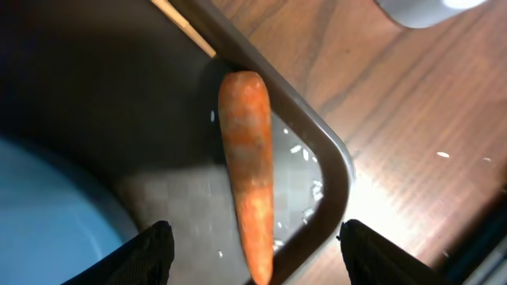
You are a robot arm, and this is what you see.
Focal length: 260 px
[request] The distance from the gripper fingertips to the dark serving tray located at x=337, y=161 is what?
A: 0.040 m
B: 0.080 m
[reply] B
[request] What's the remaining forward stroke to the small carrot located at x=247, y=174?
A: 0.062 m
B: 0.041 m
C: 0.027 m
D: 0.018 m
[reply] B
[request] I want to know how far the blue plate located at x=47, y=222 is from the camera.
A: 0.141 m
B: 0.225 m
[reply] A
